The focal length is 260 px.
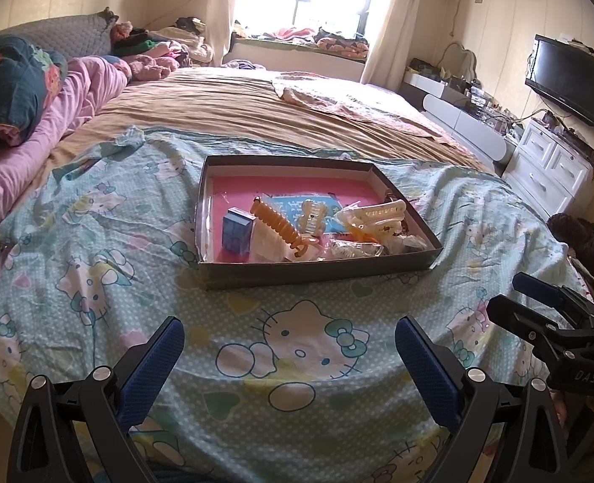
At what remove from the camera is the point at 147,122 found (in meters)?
0.580

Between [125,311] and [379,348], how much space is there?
0.246 meters

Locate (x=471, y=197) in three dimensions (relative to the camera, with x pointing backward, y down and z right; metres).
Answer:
(-0.521, -0.108, 0.424)

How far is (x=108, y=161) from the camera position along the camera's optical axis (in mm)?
404

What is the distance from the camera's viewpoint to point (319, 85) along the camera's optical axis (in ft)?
4.000

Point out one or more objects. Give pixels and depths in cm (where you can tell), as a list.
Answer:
- Hello Kitty sheet (289,351): 21.3 cm
- blue cube (238,231): 26.7 cm
- orange spiral hair tie (278,225)
- shallow grey box (318,271): 26.1 cm

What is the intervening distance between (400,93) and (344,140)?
2494mm

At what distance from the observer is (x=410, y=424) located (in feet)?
0.580

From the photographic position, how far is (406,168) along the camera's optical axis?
548mm

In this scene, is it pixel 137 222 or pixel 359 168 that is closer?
pixel 137 222

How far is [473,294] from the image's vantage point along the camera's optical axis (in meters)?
0.298

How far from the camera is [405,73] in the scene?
2.287 metres

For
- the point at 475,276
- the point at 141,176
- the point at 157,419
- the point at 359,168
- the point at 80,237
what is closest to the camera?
the point at 157,419

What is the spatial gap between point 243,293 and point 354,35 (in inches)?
121.76

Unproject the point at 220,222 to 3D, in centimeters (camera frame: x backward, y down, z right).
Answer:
(-32.0, -2.4, -9.7)

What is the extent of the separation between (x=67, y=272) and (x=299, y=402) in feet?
0.933

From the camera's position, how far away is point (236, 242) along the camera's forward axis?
0.275m

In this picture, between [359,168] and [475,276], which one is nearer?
[475,276]
